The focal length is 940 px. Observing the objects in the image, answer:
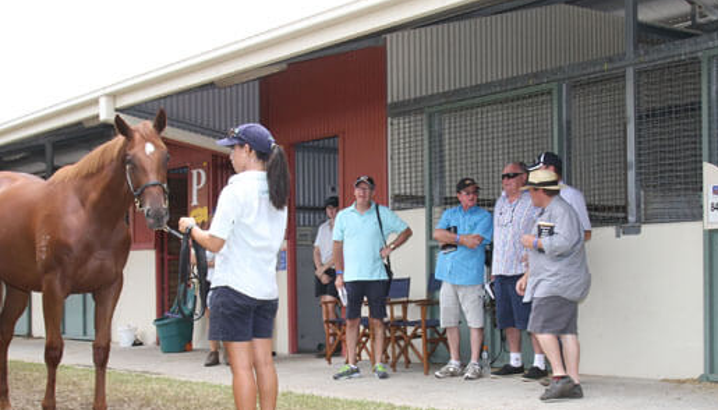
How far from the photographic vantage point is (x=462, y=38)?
9518mm

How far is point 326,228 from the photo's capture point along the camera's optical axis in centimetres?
1045

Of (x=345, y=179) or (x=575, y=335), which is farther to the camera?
(x=345, y=179)

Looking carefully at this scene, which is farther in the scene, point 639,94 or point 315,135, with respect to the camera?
point 315,135

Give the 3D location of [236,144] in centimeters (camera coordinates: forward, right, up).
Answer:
(494, -64, 32)

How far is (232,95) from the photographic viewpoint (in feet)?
38.1

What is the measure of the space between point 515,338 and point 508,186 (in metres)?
1.31

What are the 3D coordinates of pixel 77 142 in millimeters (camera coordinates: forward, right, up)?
(15025, -4473, 987)

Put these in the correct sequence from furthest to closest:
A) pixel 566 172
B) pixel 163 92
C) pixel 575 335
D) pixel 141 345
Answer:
pixel 141 345
pixel 163 92
pixel 566 172
pixel 575 335

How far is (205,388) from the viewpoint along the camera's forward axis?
766cm

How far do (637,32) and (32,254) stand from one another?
16.7 feet

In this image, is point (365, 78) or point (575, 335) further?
point (365, 78)

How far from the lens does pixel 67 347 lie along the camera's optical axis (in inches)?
534

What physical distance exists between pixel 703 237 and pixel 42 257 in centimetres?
480

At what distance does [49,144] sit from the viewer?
13966 millimetres

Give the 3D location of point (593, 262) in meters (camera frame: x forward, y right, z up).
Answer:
(7.92, 1.99, -0.49)

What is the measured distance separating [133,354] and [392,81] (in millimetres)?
4949

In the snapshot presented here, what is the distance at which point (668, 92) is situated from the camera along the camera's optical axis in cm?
759

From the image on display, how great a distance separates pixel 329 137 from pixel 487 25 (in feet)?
7.55

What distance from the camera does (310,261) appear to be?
458 inches

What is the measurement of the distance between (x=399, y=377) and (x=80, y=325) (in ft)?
27.5

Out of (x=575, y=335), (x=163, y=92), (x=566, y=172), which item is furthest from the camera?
(x=163, y=92)

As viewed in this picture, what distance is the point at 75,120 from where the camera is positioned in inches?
454
